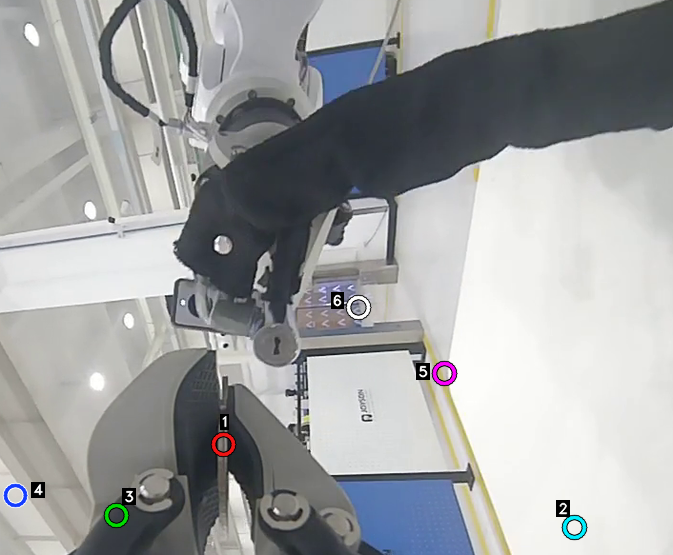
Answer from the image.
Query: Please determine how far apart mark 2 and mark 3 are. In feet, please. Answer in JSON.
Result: {"answer_ft": 1.6}
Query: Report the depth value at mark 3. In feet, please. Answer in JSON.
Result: {"answer_ft": 0.2}
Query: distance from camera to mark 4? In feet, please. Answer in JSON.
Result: {"answer_ft": 12.7}
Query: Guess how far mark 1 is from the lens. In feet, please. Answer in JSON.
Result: {"answer_ft": 0.4}
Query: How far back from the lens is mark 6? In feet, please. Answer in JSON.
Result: {"answer_ft": 15.3}
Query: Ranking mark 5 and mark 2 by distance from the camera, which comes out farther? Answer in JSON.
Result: {"answer": "mark 5"}
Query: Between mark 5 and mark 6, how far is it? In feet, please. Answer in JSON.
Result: {"answer_ft": 4.4}
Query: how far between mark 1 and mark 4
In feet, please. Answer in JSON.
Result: {"answer_ft": 18.0}
